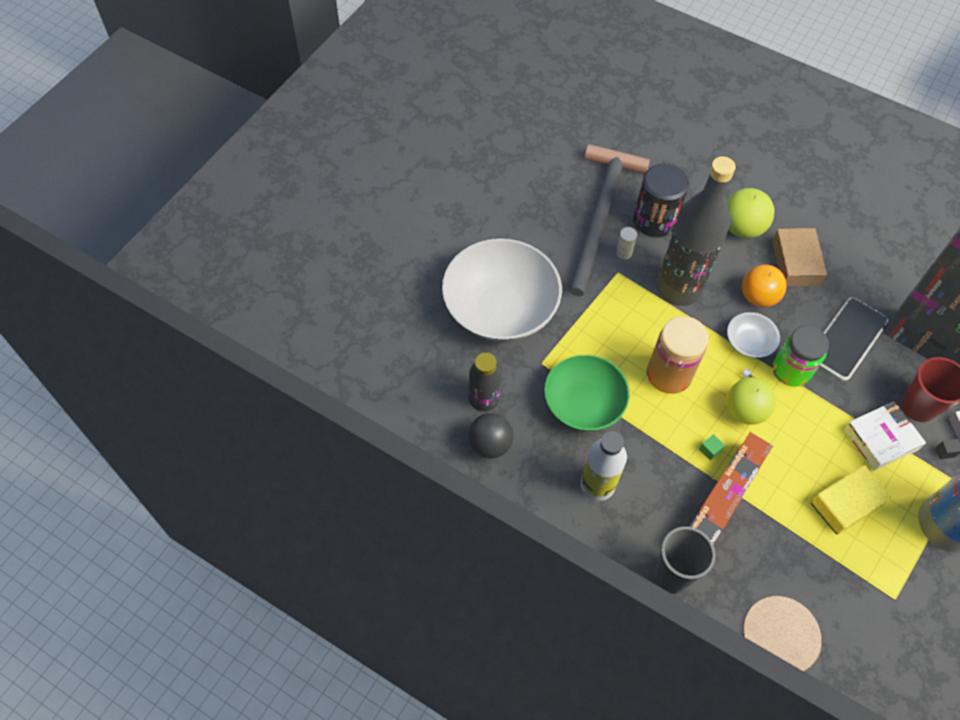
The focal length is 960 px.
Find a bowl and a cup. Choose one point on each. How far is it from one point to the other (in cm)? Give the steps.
Bowl: pixel (587, 392), depth: about 146.5 cm
Cup: pixel (684, 559), depth: about 132.4 cm
Gap across the image: about 25.5 cm
Depth gap = 146.5 - 132.4 = 14.1 cm
Distance = sqrt(gap across the image^2 + depth gap^2) = sqrt(25.5^2 + 14.1^2) = 29.1 cm
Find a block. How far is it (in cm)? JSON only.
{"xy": [948, 449], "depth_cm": 140.9}
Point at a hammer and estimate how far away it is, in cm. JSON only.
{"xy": [602, 208], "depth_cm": 161.3}
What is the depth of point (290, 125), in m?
1.722
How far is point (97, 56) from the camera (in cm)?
222.7
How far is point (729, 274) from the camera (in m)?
1.584
